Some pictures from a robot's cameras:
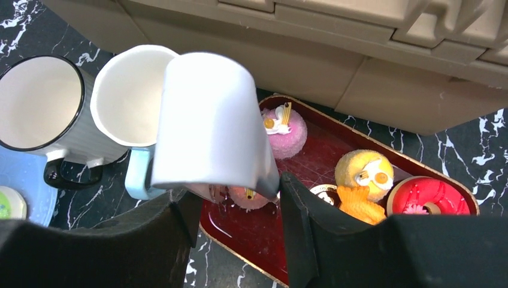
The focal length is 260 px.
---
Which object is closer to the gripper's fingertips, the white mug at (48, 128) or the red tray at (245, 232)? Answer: the red tray
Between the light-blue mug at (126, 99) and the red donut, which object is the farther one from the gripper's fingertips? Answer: the red donut
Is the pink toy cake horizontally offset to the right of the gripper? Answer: yes
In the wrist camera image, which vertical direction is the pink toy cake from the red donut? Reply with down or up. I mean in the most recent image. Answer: up
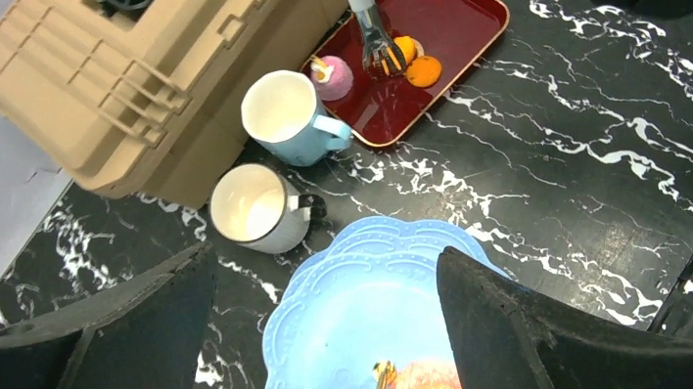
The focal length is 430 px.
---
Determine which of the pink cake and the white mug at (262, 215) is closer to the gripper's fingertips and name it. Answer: the white mug
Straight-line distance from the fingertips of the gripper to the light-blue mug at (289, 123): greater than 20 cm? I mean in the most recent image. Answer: yes
